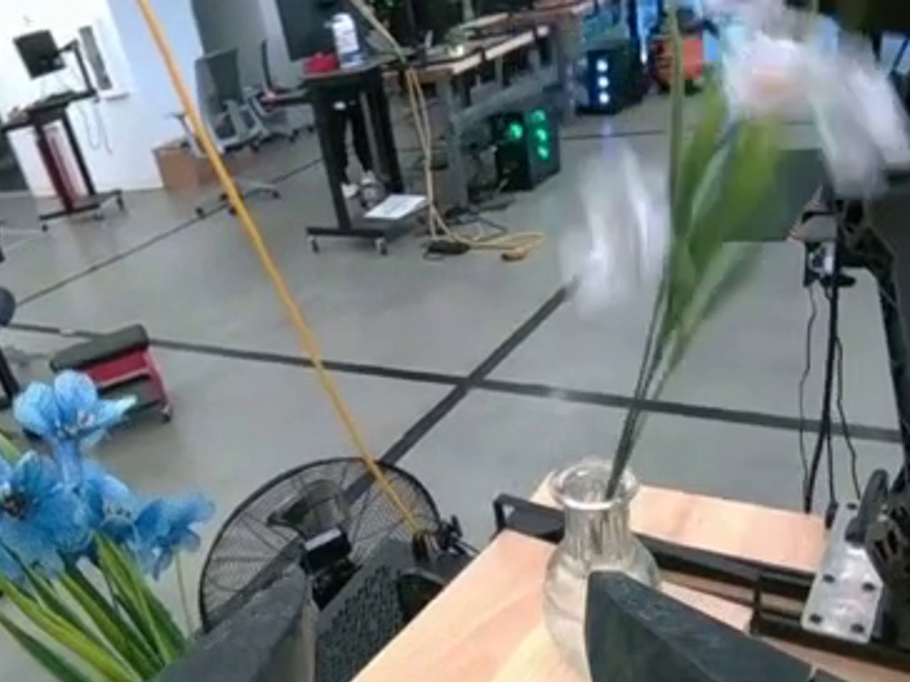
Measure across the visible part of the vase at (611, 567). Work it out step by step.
True size ≈ 6.4 cm
Edge pixels: (548, 567), (656, 567)
Apparent size = 656 − 548 = 108 px
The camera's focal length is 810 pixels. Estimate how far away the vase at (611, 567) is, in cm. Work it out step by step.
Distance = focal length × true size ÷ apparent size = 810 × 6.4 ÷ 108 = 48.0 cm
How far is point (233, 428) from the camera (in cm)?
306.3
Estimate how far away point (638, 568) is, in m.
0.482
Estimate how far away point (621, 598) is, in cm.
9.4
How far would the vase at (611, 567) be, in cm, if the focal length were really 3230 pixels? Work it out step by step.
Distance = focal length × true size ÷ apparent size = 3230 × 6.4 ÷ 108 = 191.4 cm
